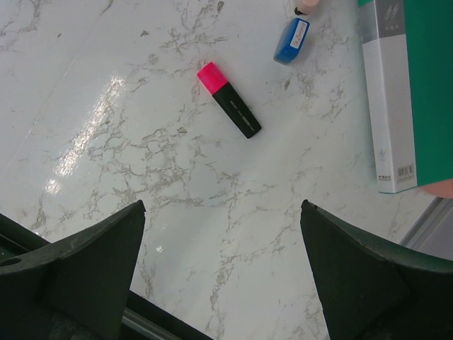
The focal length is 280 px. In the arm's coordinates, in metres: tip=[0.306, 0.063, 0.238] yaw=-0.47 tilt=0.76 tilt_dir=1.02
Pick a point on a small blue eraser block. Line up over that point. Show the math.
Small blue eraser block: pixel (291, 40)
Where the gripper would land: (210, 167)
Gap right in the picture ≈ 0.092 m
Gap up in the picture ≈ 0.146 m
Picture right, in the arm's axes = (cos(yaw), sin(yaw)) = (cos(-0.47), sin(-0.47)) = (0.892, -0.453)
Picture up, in the arm's axes = (-sin(yaw), cos(yaw)) = (0.453, 0.892)
Move = gap right · picture right + gap up · picture up = 0.092 · (0.892, -0.453) + 0.146 · (0.453, 0.892) = (0.148, 0.089) m
Goal = tip + move = (0.306, 0.063) + (0.148, 0.089) = (0.454, 0.152) m
Length of the move = √(0.148² + 0.089²) = 0.173 m
Lined up before moving (within 0.02 m)? 0.173 ≥ 0.02, so no
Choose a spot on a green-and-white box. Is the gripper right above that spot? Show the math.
Green-and-white box: pixel (406, 33)
Where the gripper would land: (210, 167)
Gap right in the picture ≈ 0.232 m
Gap up in the picture ≈ 0.160 m
Picture right, in the arm's axes = (cos(yaw), sin(yaw)) = (cos(-0.47), sin(-0.47)) = (0.892, -0.453)
Picture up, in the arm's axes = (-sin(yaw), cos(yaw)) = (0.453, 0.892)
Move = gap right · picture right + gap up · picture up = 0.232 · (0.892, -0.453) + 0.160 · (0.453, 0.892) = (0.279, 0.038) m
Goal = tip + move = (0.306, 0.063) + (0.279, 0.038) = (0.585, 0.101) m
Length of the move = √(0.279² + 0.038²) = 0.282 m
Lined up (within 0.02 m)? 0.282 ≥ 0.02, so no
